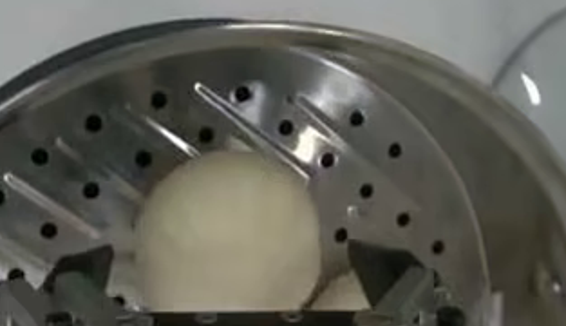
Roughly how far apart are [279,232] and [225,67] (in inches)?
2.78

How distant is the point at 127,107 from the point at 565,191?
17.0 centimetres

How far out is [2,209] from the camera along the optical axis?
22.7 cm

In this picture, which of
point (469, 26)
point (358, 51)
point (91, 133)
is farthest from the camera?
point (469, 26)

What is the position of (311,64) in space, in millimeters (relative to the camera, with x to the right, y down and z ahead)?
(12, -43, 258)

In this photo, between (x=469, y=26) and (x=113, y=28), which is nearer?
(x=113, y=28)

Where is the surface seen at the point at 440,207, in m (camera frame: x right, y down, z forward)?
(0.074, 0.021, 0.300)

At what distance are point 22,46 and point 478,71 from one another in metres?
0.33

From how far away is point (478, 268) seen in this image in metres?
0.31

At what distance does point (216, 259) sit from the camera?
0.24 metres

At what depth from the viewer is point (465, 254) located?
1.015 ft

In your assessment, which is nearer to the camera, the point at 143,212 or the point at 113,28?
the point at 143,212

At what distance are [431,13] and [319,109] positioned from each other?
0.22m

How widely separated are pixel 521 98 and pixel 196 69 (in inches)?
12.93

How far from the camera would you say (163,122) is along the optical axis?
0.24 m

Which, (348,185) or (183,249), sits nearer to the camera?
(183,249)

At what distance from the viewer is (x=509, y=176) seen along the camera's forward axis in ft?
0.88

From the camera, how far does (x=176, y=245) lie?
0.780ft

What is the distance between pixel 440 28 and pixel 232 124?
25.8 cm

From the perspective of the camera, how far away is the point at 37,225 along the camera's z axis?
23.4 cm

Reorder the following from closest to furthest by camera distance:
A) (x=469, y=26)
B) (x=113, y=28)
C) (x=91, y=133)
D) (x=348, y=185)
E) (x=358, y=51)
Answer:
(x=358, y=51) < (x=91, y=133) < (x=348, y=185) < (x=113, y=28) < (x=469, y=26)

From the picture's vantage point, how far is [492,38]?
472 millimetres

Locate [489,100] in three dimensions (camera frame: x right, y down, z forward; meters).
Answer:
(0.069, -0.022, 0.213)
